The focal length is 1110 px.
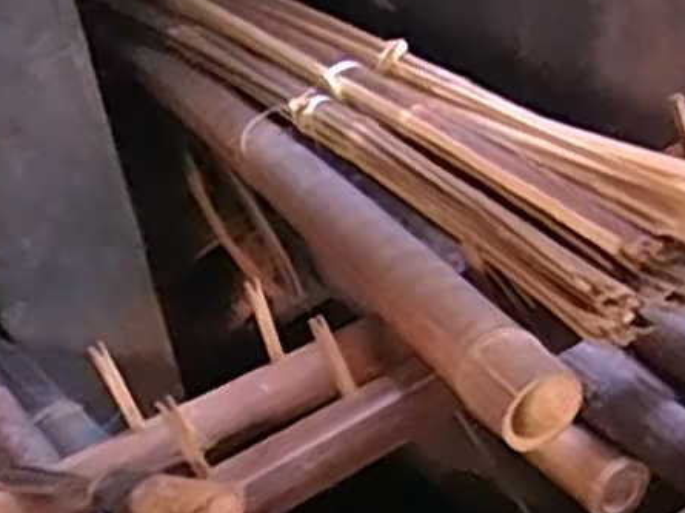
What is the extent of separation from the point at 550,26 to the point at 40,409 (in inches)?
36.21

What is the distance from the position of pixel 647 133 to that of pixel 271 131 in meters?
0.69

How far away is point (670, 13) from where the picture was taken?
1.47 meters

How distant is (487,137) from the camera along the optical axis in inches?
40.40

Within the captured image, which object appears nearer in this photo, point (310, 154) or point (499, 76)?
point (310, 154)

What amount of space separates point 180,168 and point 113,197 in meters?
0.26

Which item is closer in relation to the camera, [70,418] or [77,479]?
[77,479]

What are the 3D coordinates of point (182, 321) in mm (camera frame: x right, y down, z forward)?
(-247, 101, 1731)

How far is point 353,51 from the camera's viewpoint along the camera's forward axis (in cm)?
127.7

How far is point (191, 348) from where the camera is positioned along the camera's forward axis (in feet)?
5.70

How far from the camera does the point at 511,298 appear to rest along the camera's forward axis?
0.95 m

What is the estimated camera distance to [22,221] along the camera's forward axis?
1354mm

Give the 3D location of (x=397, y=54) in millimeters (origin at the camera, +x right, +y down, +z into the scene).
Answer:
(62, -222, 1244)

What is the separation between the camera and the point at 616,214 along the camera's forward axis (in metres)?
0.91

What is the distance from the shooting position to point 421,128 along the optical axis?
1.08 m

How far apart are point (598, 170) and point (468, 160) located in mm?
124

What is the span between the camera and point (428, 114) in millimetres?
1090

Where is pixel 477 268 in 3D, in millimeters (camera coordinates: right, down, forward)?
(118, 11, 962)

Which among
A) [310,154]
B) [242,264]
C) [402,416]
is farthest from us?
[242,264]

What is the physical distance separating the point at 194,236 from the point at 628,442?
715 millimetres

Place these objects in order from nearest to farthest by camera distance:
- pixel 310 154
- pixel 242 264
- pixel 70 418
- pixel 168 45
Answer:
pixel 310 154 < pixel 70 418 < pixel 168 45 < pixel 242 264

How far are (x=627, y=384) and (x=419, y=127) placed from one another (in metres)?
0.52

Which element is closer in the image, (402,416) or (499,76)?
(402,416)
